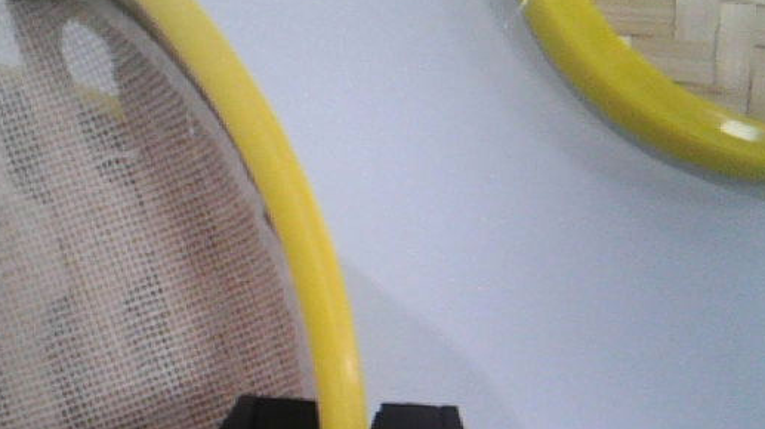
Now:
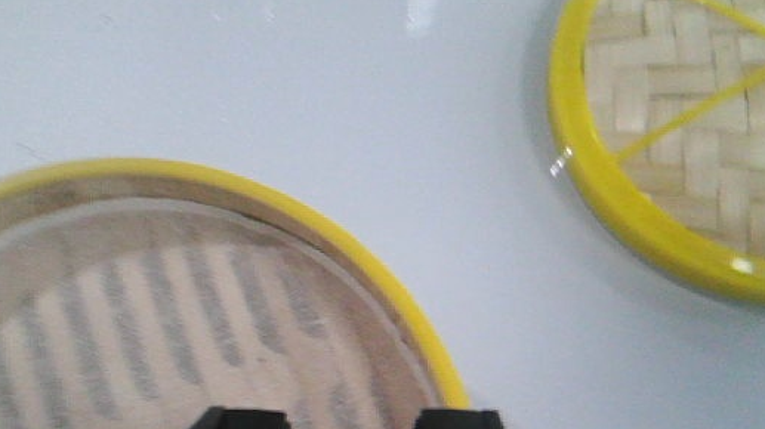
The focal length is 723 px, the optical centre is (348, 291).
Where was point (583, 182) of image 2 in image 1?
[545, 21]
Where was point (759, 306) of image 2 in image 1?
[751, 186]
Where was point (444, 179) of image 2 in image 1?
[365, 16]
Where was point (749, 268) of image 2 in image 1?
[746, 134]
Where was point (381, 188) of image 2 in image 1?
[280, 26]
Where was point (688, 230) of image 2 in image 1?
[676, 84]
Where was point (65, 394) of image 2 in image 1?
out of view
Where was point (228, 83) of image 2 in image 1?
out of view
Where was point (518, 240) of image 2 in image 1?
[459, 99]
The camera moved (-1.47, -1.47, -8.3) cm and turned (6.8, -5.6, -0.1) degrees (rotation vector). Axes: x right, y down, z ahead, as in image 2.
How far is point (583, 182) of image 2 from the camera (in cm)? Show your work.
Match in image 1: (545, 21)
Lens distortion: small
Corrected for the turn = (545, 21) rotated by (-6.8, 5.6, 0.1) degrees = (615, 109)
Disparity in y = 109 − 182 = -73 px
Pixels from centre = 109 − 291 = -182 px
Depth = (focal length × move down − pixels from centre × move ahead) ÷ disparity = (723 × (-1.47) − (-182) × (-8.3)) ÷ (-73) = (-1062.81 − 1510.6) ÷ (-73) = -2573.41 ÷ (-73) = 35.3 cm
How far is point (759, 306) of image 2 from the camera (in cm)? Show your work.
Match in image 1: (751, 186)
Lens distortion: small
Corrected for the turn = (751, 186) rotated by (-6.8, 5.6, 0.1) degrees = (844, 270)
Disparity in x = 844 − 759 = 85 px
Pixels from centre = 844 − 348 = 496 px
Depth = (focal length × move right − pixels from centre × move ahead) ÷ disparity = (723 × (-1.47) − 496 × (-8.3)) ÷ 85 = (-1062.81 − (-4116.8)) ÷ 85 = 3053.99 ÷ 85 = 35.9 cm
